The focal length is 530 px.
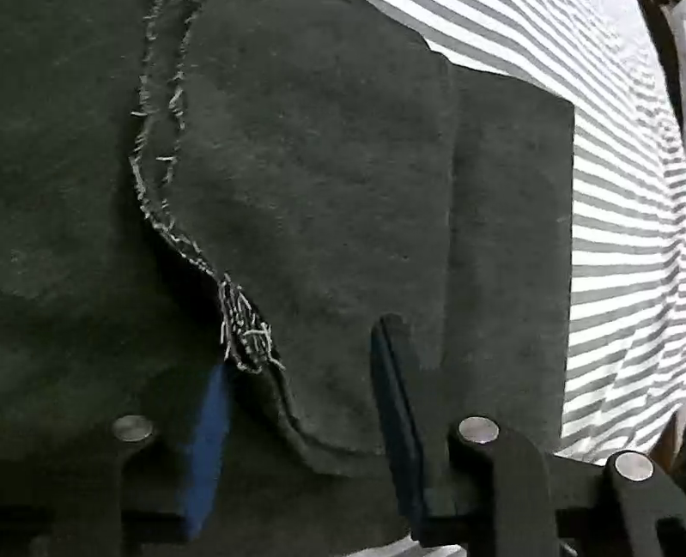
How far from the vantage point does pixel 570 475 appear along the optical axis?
0.08 m

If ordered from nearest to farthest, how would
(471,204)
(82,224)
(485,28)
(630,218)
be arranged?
1. (82,224)
2. (471,204)
3. (485,28)
4. (630,218)

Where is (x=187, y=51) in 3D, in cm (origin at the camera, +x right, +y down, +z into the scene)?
(-4.8, -6.9, 14.7)

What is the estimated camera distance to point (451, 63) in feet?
0.81

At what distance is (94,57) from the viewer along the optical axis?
4.93 inches

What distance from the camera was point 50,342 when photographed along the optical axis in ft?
0.37

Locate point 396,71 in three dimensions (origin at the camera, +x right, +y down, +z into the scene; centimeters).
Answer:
(2.3, -8.5, 20.8)

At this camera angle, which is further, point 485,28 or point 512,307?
point 485,28

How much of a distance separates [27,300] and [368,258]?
0.11 m

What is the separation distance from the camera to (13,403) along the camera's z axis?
106 mm

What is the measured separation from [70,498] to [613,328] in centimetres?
39.2

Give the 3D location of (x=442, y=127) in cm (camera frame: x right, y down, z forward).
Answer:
(4.4, -6.5, 22.2)

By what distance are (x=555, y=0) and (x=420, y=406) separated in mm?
460

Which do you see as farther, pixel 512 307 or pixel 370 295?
pixel 512 307

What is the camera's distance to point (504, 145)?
25.4 centimetres

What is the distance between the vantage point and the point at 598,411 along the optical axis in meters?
0.34

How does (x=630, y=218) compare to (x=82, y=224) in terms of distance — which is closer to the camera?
(x=82, y=224)

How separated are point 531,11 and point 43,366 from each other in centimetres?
39.5

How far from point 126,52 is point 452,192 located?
0.14 metres

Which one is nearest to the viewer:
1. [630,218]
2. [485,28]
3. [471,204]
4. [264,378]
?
[264,378]

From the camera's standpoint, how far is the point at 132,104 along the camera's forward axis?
0.13m

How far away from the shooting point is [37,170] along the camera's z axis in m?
0.11
